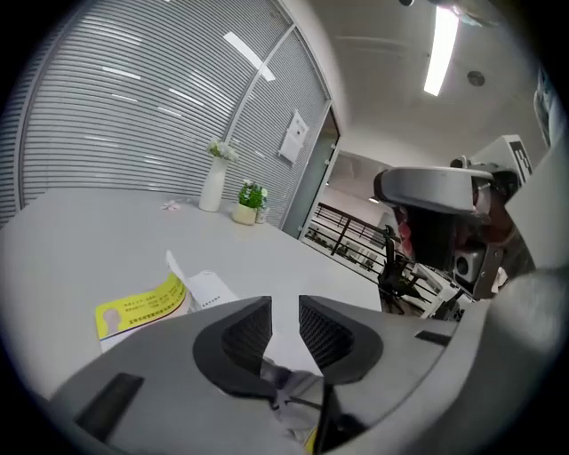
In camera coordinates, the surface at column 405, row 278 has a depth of 1.36 metres.
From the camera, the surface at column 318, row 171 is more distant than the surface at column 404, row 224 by 2.34 metres.
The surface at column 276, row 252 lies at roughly 0.43 metres from the camera.
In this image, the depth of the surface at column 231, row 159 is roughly 0.52 metres.
